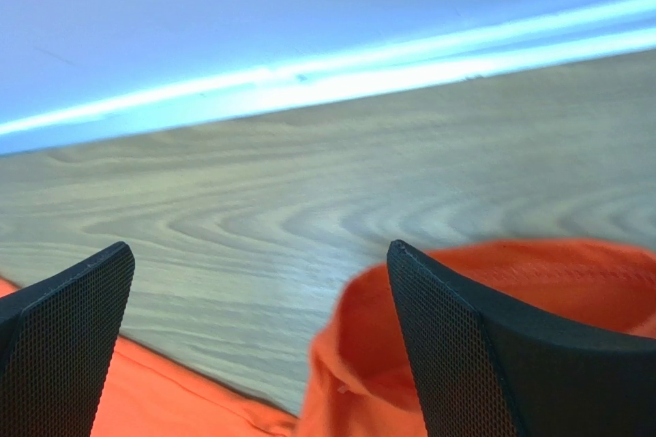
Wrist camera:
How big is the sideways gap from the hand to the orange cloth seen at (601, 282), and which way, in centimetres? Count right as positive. 12.1
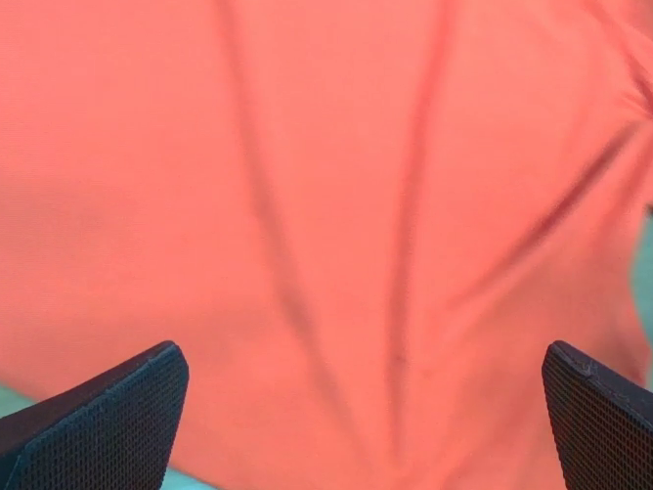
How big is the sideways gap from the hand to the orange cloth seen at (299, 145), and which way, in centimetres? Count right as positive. -3.7
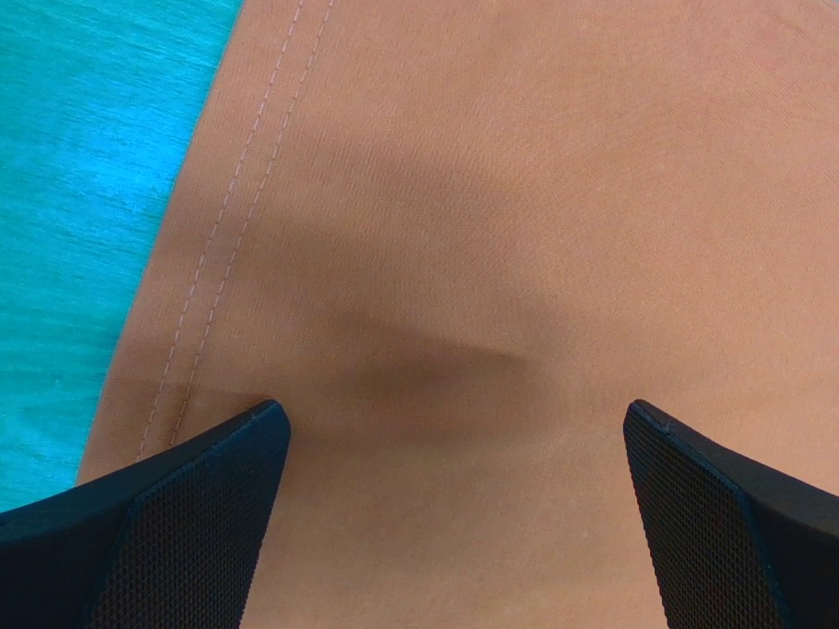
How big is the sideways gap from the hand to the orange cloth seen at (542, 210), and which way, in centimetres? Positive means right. 2.3
